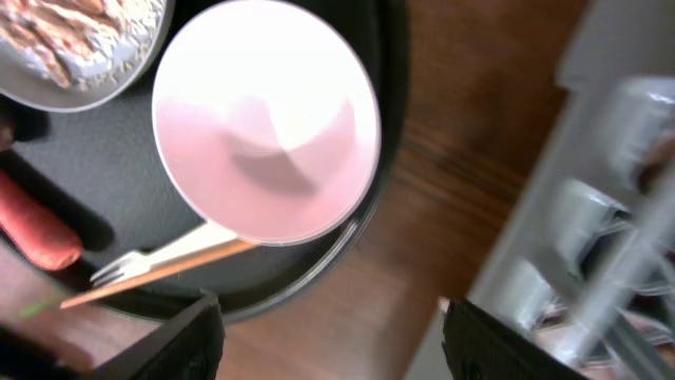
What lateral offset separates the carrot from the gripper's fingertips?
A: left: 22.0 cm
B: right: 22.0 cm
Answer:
A
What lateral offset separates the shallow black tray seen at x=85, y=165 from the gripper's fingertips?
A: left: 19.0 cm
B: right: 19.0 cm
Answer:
A
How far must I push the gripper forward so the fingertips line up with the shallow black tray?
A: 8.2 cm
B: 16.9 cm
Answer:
B
